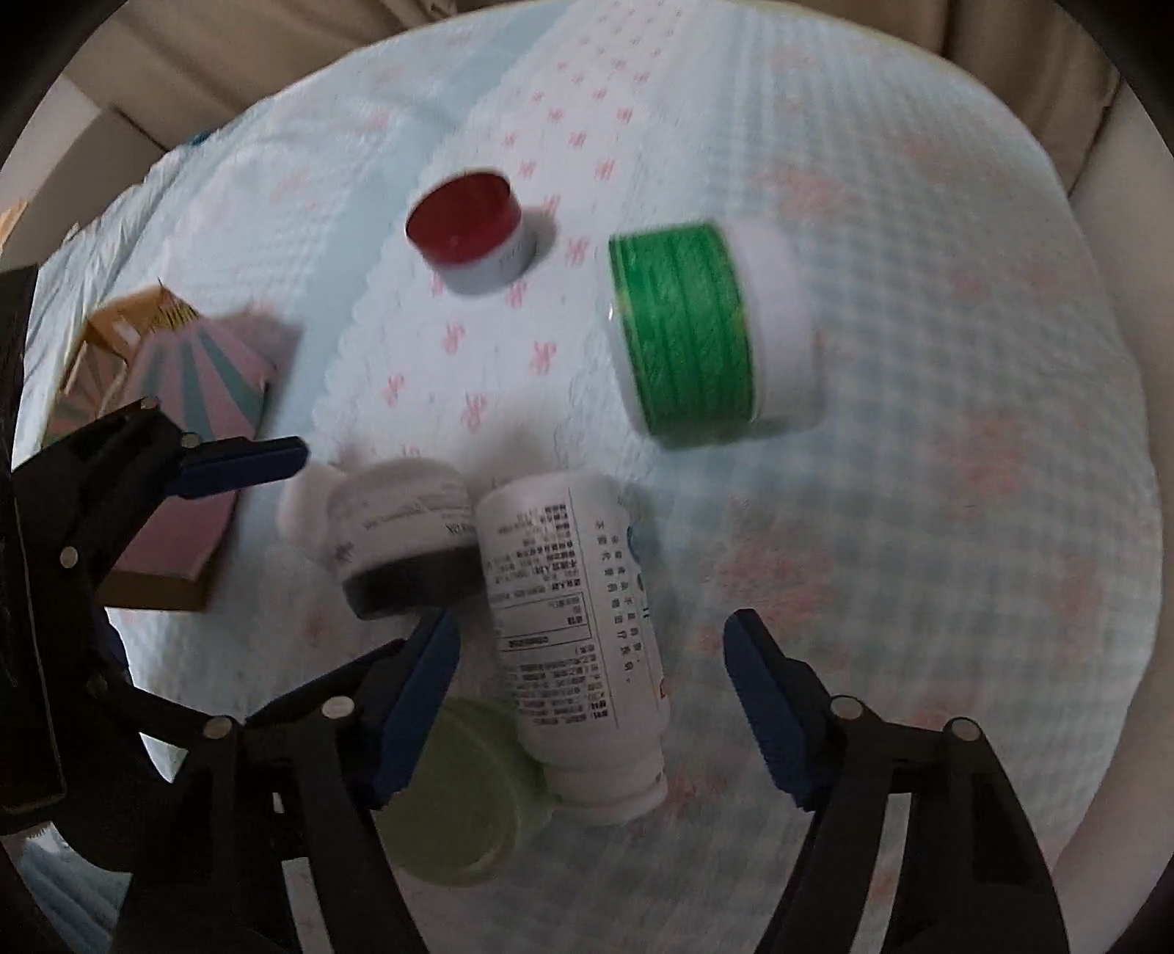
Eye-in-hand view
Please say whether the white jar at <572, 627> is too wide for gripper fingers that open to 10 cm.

No.

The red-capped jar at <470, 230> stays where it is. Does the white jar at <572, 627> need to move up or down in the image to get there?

up

